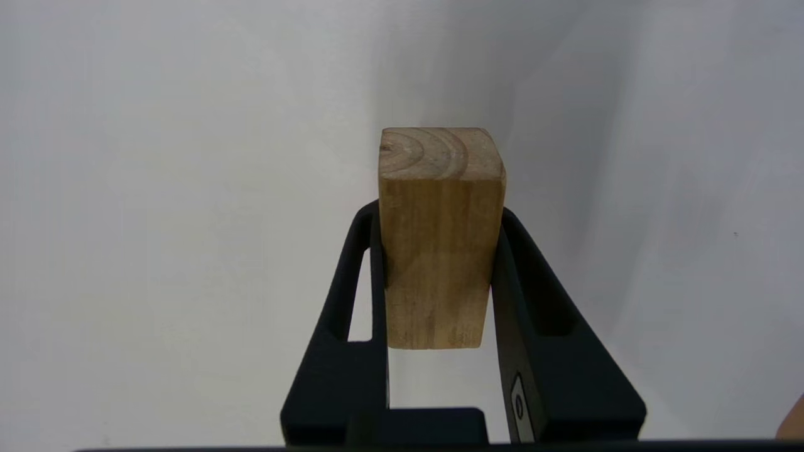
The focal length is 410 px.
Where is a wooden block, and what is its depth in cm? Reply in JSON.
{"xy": [442, 170], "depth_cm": 9.8}
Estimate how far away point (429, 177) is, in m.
0.10
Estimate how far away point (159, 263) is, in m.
0.20
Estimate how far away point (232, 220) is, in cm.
18.3
